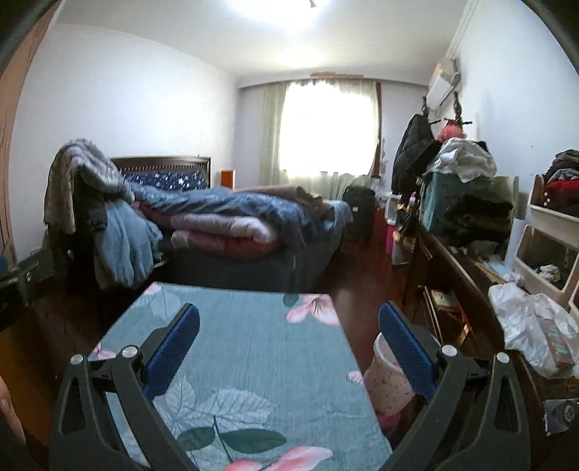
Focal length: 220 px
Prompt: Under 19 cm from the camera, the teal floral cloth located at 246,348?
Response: No.

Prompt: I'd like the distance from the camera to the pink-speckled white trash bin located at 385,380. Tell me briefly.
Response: Around 48 cm.

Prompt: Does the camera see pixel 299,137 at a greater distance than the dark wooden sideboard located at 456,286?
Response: Yes.

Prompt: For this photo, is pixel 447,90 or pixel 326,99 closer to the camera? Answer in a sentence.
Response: Pixel 447,90 is closer.

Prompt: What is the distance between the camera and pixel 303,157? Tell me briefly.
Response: About 327 cm from the camera.

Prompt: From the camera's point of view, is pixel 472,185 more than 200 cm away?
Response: No.

